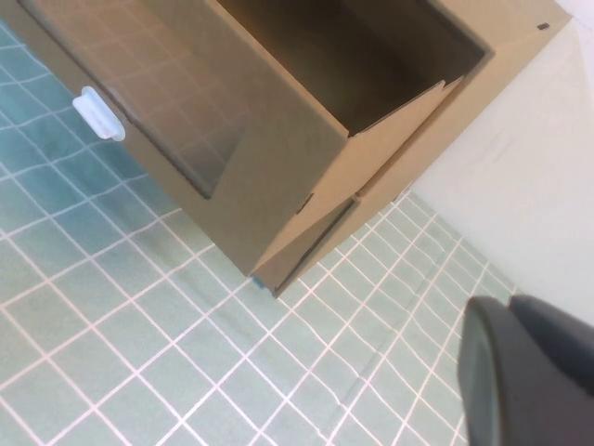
how far away is the surface at (566,183) from the box at (279,158)
No need to be exact. -> 51 cm
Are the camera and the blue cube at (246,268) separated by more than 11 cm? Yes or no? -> blue cube not visible
